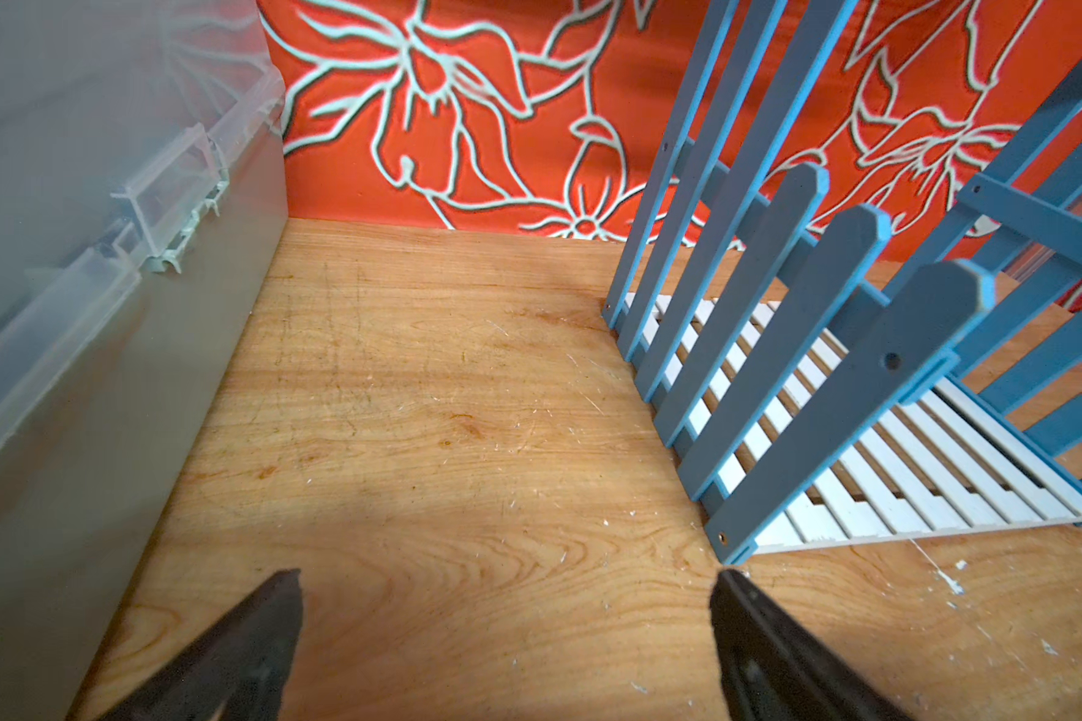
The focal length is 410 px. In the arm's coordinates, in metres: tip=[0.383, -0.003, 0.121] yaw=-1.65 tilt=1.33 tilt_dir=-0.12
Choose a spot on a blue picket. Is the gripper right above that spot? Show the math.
Blue picket: pixel (855, 238)
Going straight down, the gripper lands at: (463, 703)
Error right in the picture ≈ 0.121 m
Error up in the picture ≈ 0.097 m
Picture right, in the arm's axes = (cos(yaw), sin(yaw)) = (cos(-1.65), sin(-1.65)) = (-0.079, -0.997)
Picture up, in the arm's axes = (-sin(yaw), cos(yaw)) = (0.997, -0.079)
Move = error right × picture right + error up × picture up = 0.121 × (-0.079, -0.997) + 0.097 × (0.997, -0.079) = (0.087, -0.128) m
Target = tip + move = (0.383, -0.003) + (0.087, -0.128) = (0.470, -0.131) m
Length of the move = √(0.087² + (-0.128)²) = 0.155 m
Lined up (within 0.02 m)? 0.155 ≥ 0.02, so no
